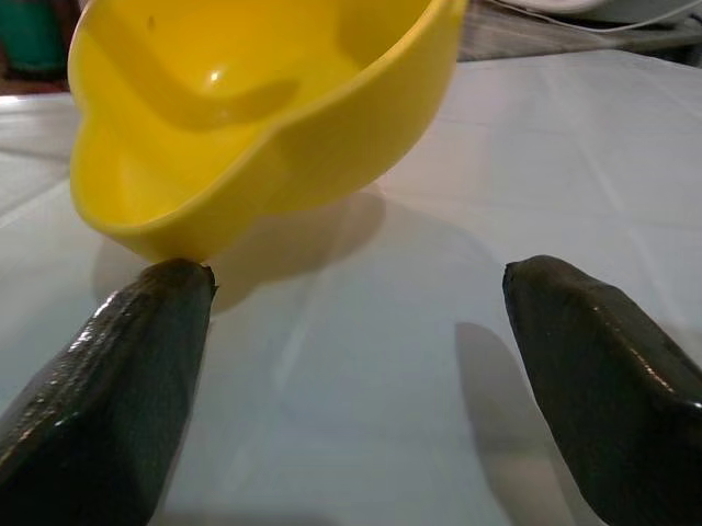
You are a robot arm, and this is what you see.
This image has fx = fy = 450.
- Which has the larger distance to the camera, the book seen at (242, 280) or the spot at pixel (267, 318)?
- I can't tell, because I don't see any book.
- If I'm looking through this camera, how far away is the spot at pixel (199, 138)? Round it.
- In camera coordinates, the spot at pixel (199, 138) has a depth of 15 cm.
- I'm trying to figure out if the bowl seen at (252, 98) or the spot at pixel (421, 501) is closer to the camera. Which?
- Of the bowl seen at (252, 98) and the spot at pixel (421, 501), the lower depth value goes to the spot at pixel (421, 501).
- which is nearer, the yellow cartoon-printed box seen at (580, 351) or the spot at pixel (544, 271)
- I don't see the yellow cartoon-printed box anywhere in the frame.
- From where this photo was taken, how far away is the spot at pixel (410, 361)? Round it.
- The spot at pixel (410, 361) is at a depth of 11 cm.
